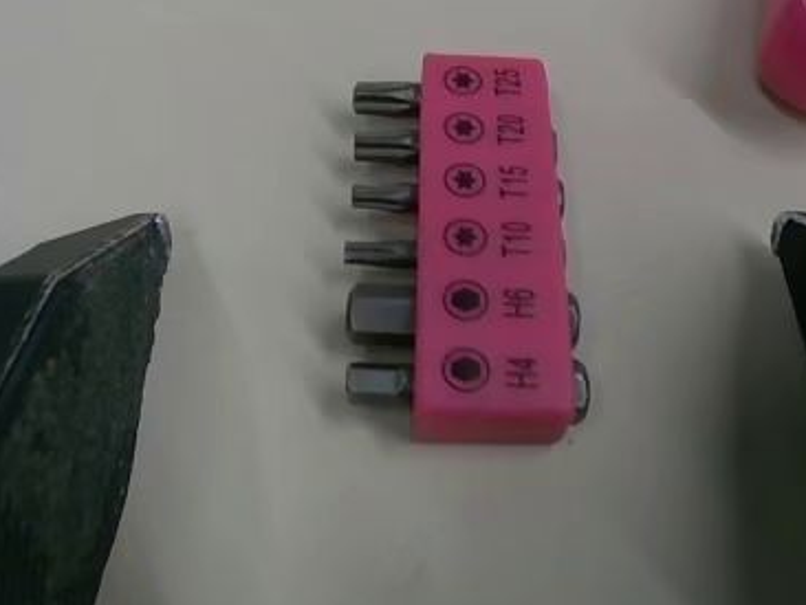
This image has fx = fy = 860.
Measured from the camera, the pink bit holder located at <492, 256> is 3.6 in away.
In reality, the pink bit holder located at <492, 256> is 1.0 in wide.
